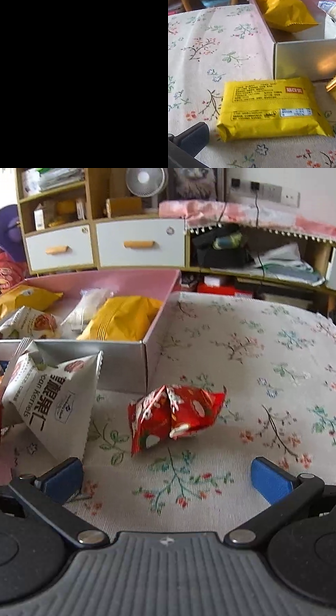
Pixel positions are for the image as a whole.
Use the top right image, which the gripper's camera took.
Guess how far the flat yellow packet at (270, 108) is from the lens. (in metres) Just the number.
0.142
